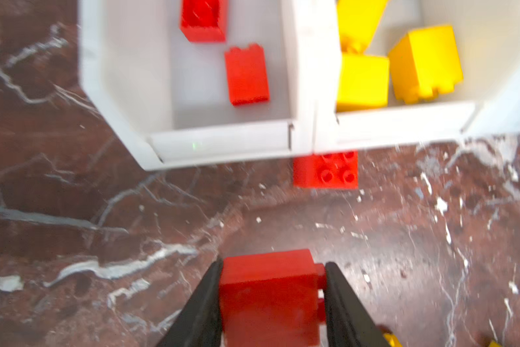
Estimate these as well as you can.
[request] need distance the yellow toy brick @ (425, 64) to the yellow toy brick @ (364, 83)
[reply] 4.6 centimeters
